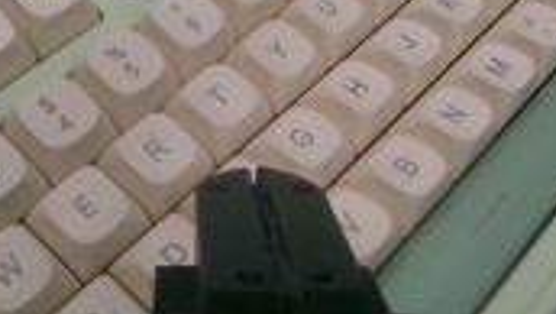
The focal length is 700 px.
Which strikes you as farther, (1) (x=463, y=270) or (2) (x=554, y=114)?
(2) (x=554, y=114)

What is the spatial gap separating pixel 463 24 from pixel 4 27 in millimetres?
105

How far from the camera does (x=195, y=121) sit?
0.146 m

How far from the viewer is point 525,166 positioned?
154mm

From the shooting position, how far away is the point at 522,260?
14.6cm

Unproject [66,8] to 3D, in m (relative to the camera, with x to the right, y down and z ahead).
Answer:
(-0.047, -0.033, 0.151)

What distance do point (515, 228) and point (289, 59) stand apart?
5.8 cm

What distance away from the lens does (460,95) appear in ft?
0.529

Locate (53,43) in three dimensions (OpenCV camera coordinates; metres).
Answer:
(-0.050, -0.025, 0.152)

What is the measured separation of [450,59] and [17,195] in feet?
0.343

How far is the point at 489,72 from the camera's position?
0.167 m

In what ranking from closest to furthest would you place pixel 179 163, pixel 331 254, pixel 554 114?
pixel 331 254, pixel 179 163, pixel 554 114

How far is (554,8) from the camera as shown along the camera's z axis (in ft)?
0.601

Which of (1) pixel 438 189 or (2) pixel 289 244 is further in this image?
(1) pixel 438 189

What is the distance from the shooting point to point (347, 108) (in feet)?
0.503

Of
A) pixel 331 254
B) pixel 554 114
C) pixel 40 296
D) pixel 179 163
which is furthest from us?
pixel 554 114

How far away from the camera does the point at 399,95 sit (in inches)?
6.33

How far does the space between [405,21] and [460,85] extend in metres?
0.020

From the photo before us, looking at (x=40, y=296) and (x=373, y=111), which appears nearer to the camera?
(x=40, y=296)

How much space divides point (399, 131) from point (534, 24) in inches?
1.87

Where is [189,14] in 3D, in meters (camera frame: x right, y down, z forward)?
(-0.020, -0.032, 0.157)

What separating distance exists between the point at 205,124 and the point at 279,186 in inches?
2.14

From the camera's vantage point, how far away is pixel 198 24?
0.156m
